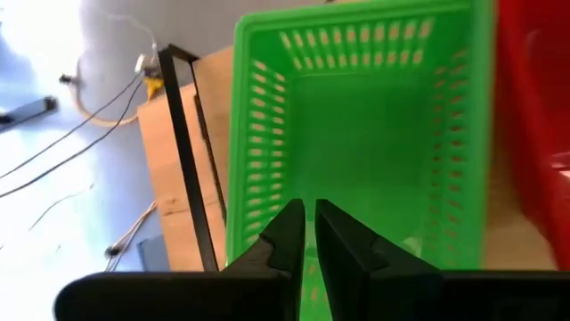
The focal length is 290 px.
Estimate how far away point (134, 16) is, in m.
1.512
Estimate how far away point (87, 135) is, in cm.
160.3
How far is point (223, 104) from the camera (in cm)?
22.4
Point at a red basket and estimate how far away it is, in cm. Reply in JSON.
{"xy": [533, 36], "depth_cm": 16.4}
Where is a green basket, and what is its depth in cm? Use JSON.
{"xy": [362, 79], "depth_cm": 19.6}
